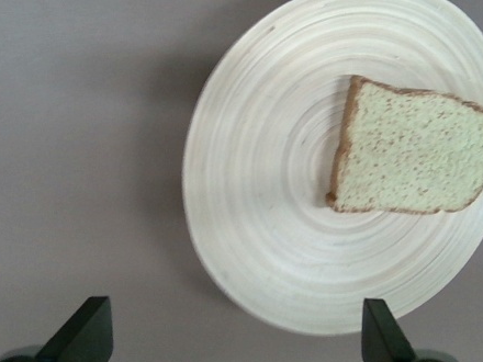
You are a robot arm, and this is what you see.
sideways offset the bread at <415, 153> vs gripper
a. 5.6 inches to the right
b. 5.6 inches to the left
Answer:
a.
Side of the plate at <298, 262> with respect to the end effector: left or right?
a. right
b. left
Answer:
a.
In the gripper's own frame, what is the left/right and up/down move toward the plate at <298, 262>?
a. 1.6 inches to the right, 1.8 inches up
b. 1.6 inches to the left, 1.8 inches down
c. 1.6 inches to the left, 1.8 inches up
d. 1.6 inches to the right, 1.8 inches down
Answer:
d.
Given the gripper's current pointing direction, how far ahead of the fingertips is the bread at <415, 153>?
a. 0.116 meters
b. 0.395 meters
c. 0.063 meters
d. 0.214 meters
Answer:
d.
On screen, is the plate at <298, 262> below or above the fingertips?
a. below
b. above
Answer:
b.
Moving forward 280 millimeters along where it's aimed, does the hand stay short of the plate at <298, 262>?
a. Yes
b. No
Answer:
b.
